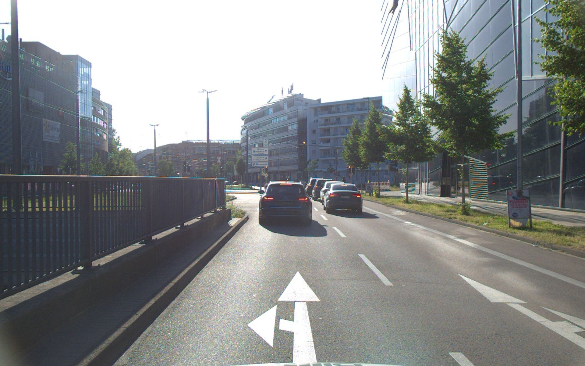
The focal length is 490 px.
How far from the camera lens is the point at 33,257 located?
4293mm

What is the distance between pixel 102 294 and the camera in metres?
5.34

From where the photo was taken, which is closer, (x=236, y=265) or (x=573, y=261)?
(x=236, y=265)

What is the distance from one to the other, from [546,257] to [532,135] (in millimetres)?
15243

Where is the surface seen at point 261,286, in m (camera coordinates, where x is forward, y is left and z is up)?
(7.13, 0.51, -1.47)

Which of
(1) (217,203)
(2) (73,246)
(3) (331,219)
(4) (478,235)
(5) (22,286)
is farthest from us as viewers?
(3) (331,219)

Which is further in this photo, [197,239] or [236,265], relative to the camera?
[197,239]

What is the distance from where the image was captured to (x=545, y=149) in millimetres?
22777

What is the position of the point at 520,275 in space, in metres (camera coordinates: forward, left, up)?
(8.44, -3.83, -1.56)

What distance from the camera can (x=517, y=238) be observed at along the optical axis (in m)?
13.8

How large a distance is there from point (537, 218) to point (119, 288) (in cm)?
1642

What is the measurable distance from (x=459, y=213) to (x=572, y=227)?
248 inches

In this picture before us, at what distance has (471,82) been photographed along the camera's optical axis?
66.7 ft

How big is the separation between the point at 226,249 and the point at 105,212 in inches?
202

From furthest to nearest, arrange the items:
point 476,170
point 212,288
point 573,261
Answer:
point 476,170
point 573,261
point 212,288

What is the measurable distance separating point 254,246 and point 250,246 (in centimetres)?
9

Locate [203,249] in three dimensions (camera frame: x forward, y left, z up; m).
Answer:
(9.73, 1.86, -1.31)

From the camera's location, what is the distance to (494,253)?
10.9 metres

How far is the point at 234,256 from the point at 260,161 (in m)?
48.1

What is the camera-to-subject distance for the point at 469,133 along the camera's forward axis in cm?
1938

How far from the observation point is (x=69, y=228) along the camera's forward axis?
16.4 ft

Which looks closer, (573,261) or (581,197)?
(573,261)

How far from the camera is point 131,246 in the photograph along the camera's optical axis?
7.38 meters
